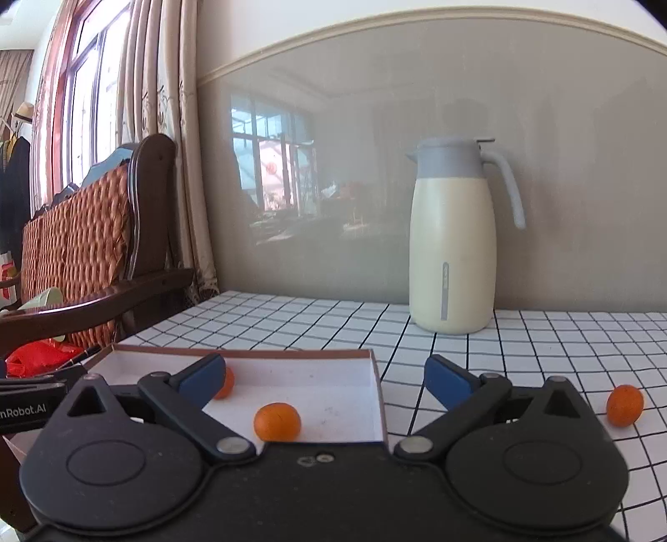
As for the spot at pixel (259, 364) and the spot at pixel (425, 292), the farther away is the spot at pixel (425, 292).
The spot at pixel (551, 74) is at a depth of 34.1 centimeters.
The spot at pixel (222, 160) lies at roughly 66.9 centimeters from the camera.
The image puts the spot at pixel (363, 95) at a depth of 50.2 centimeters.
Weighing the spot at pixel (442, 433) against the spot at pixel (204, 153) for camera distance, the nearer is the spot at pixel (442, 433).
